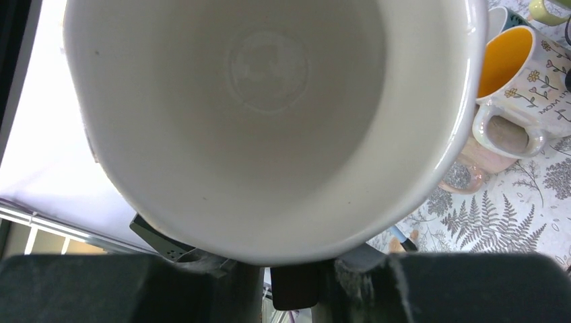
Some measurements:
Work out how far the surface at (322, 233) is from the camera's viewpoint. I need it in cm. approximately 7.6 cm
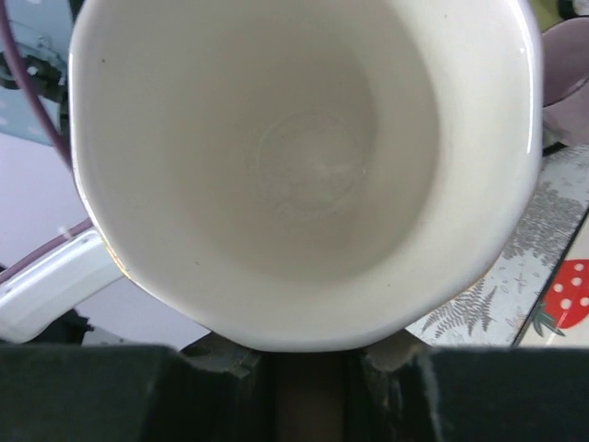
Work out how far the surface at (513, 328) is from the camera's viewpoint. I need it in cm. approximately 38.2 cm
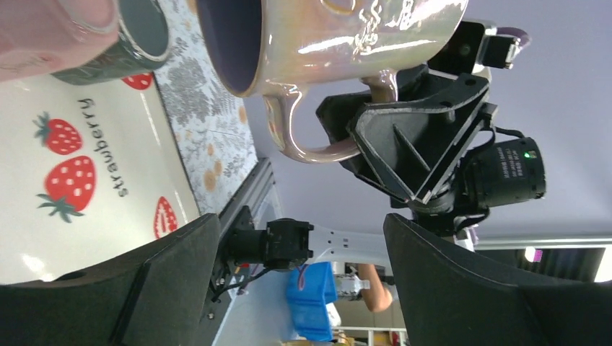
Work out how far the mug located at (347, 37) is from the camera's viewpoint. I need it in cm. approximately 12.8 cm
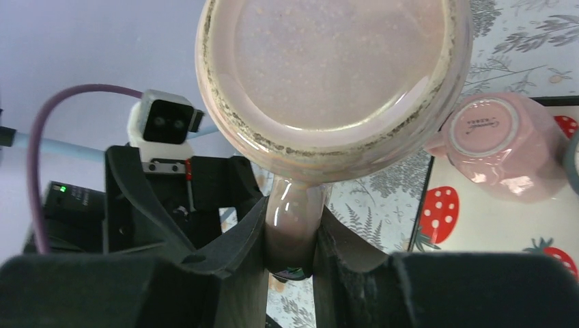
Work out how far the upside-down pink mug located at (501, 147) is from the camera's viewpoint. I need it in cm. approximately 21.0 cm
